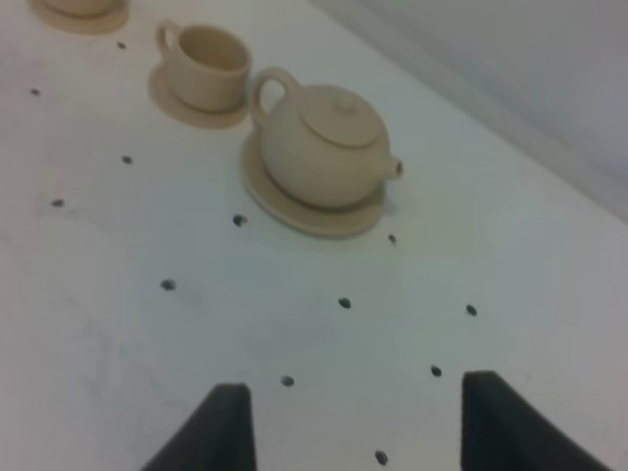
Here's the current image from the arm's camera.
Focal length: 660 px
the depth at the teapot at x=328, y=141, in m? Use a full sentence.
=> The camera sees the teapot at x=328, y=141 at a depth of 0.407 m.
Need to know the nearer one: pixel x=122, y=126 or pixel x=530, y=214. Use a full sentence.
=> Weighing pixel x=122, y=126 against pixel x=530, y=214 for camera distance, the nearer is pixel x=122, y=126.
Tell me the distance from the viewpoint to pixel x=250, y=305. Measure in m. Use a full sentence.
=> In camera coordinates, pixel x=250, y=305 has a depth of 0.391 m.
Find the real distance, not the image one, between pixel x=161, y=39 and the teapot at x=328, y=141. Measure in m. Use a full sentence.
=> The 3D distance between pixel x=161, y=39 and the teapot at x=328, y=141 comes to 0.163 m.
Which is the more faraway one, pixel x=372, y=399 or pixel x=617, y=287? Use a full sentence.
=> As for pixel x=372, y=399 and pixel x=617, y=287, the farther away is pixel x=617, y=287.
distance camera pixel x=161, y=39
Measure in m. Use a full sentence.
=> The z-distance from the camera to pixel x=161, y=39 is 0.481 m.
